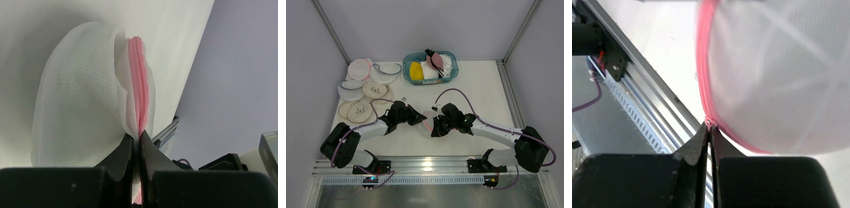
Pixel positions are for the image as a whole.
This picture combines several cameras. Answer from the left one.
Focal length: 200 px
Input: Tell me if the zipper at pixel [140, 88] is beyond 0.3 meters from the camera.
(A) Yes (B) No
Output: (B)
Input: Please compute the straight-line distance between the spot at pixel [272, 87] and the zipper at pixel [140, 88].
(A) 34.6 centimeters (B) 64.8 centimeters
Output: (B)
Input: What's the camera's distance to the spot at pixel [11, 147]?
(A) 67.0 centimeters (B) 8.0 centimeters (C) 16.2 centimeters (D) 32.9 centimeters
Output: (C)
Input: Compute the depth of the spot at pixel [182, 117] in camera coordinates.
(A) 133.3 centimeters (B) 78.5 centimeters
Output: (B)
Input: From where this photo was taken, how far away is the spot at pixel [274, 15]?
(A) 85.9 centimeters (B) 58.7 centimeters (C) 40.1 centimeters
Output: (B)
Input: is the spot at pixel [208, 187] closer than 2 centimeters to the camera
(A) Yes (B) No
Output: (B)
